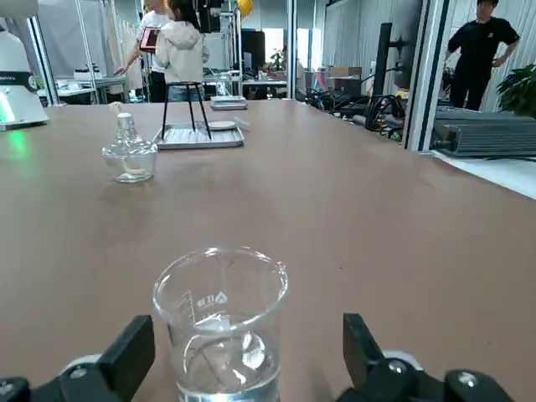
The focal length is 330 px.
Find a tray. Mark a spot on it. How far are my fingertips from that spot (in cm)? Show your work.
Where the fingertips would meet: at (251, 316), depth ≈ 15.6 cm
Tray: at (228, 137), depth ≈ 74.6 cm
Ahead = object depth - fingertip depth = 74.6 - 15.6 = 59.0 cm
Right of the fingertips ≈ -8.5 cm
Down from the fingertips ≈ -20.3 cm
Distance = √(ahead² + right² + down²) = √(59.0² + (-8.5)² + (-20.3)²) = 63.0 cm
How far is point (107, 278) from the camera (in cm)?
26.4
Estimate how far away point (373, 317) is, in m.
0.223
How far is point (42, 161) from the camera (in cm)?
59.8
